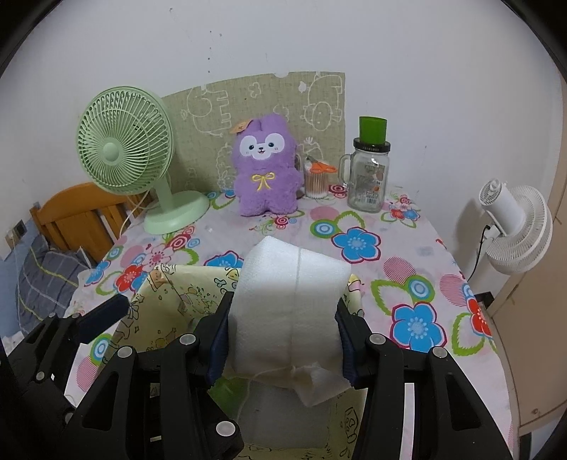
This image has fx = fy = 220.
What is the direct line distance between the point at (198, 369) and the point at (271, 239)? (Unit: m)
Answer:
0.071 m
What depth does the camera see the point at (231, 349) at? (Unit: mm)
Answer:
85 mm
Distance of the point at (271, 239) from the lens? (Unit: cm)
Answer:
11.3 cm
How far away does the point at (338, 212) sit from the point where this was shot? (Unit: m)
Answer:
0.418 m
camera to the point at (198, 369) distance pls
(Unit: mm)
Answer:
63 mm
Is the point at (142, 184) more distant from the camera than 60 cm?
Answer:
No
